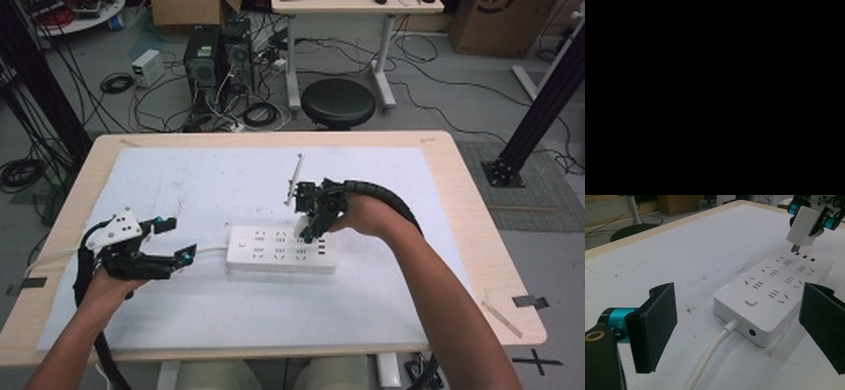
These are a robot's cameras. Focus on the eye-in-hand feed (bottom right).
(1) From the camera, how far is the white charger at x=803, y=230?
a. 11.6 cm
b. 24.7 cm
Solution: b
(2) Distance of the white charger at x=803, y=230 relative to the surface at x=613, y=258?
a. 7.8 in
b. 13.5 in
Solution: b
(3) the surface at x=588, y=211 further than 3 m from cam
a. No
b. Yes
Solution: a
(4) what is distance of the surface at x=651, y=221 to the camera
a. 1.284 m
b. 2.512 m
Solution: b
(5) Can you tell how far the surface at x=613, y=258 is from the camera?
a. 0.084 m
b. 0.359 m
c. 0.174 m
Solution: b
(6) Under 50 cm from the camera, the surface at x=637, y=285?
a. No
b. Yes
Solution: b
